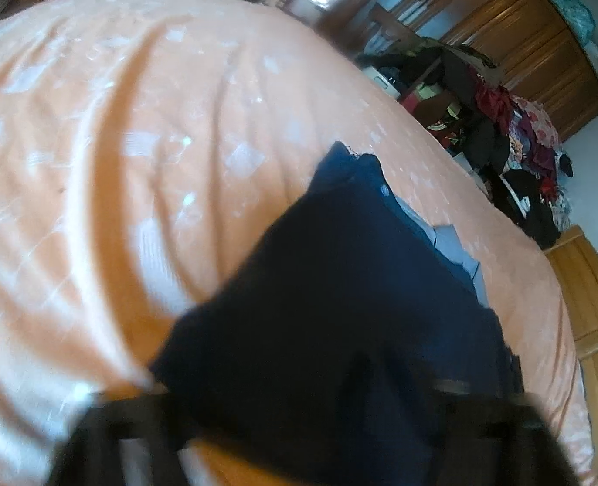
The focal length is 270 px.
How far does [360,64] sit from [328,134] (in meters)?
1.38

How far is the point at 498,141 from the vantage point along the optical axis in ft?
3.64

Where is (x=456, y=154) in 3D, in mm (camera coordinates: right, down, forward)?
(856, -511, 1257)

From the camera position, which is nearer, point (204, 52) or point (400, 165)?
point (204, 52)

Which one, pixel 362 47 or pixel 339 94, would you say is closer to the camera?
pixel 339 94

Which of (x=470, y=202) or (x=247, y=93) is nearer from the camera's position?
(x=247, y=93)

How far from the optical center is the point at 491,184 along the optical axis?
1.22m

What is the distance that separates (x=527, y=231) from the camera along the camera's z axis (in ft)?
3.49

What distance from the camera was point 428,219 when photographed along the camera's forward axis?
1.062ft

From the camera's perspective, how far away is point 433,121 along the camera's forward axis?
1.30 metres

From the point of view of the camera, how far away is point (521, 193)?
109.3 cm

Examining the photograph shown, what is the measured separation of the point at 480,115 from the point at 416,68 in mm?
421

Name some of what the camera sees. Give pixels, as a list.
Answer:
- wooden wardrobe (511, 31)

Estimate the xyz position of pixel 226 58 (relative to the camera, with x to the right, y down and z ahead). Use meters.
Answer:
(-0.068, -0.171, 0.199)

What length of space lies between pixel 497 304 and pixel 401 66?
134.4 cm

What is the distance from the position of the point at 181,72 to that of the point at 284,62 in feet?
0.66

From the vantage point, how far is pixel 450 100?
3.767 ft

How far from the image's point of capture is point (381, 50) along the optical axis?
1.24 m
